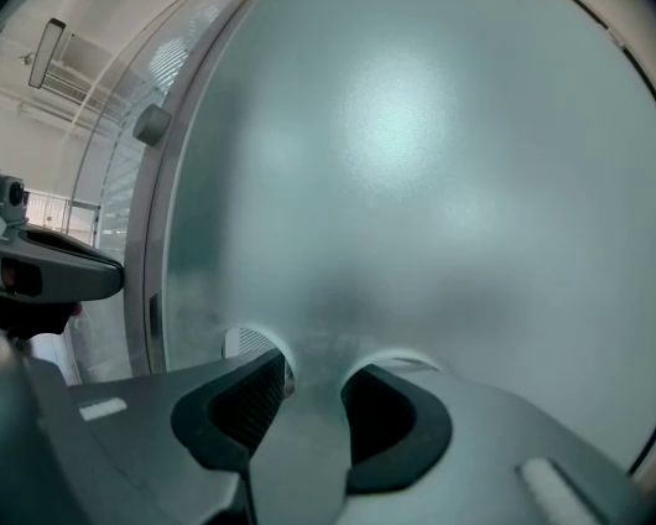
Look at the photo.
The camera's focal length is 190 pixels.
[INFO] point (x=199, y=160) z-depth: 10 centimeters
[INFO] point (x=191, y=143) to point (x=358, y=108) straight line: 12 centimeters
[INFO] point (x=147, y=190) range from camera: 10 centimeters
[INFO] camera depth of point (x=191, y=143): 10 centimeters
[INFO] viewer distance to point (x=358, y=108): 11 centimeters
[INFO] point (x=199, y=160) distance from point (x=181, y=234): 5 centimeters
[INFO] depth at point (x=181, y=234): 11 centimeters
